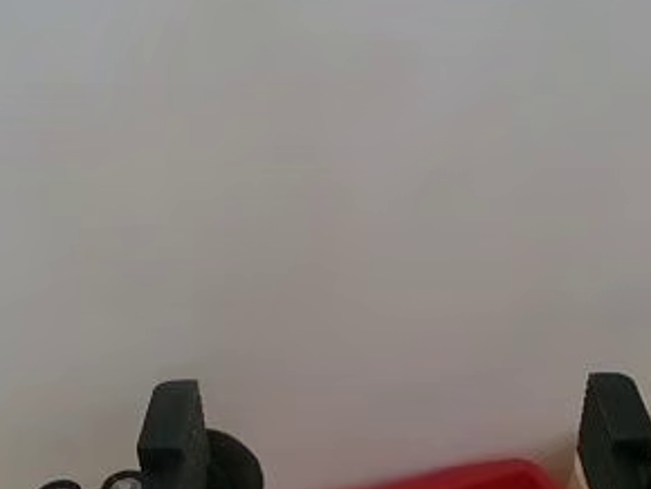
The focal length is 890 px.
**how far away is the spot at (200, 50) from the spot at (232, 272)
1) 17 centimetres 2) 10 centimetres**
2

**The spot at (232, 400) — depth?
1) 68 centimetres 2) 16 centimetres 3) 42 centimetres 4) 26 centimetres**
3

**Depth to the spot at (596, 225), please.
1) 73 centimetres 2) 47 centimetres**
2

**Report the point-to-point distance between the spot at (196, 57) and the spot at (68, 431).
1) 12 centimetres 2) 18 centimetres**
2

**Camera-to-spot at (68, 431) range?
1) 79 centimetres 2) 40 centimetres**
2

**The spot at (232, 272) is how far from the camera?
1) 21 centimetres 2) 39 centimetres 3) 11 centimetres**
2

**What depth would a depth sensor at the camera report for the spot at (200, 50)?
1) 61 centimetres 2) 33 centimetres**
2

**Along the viewing direction, how far away is the spot at (113, 223)?
1) 35 centimetres 2) 14 centimetres 3) 22 centimetres 4) 9 centimetres**
1

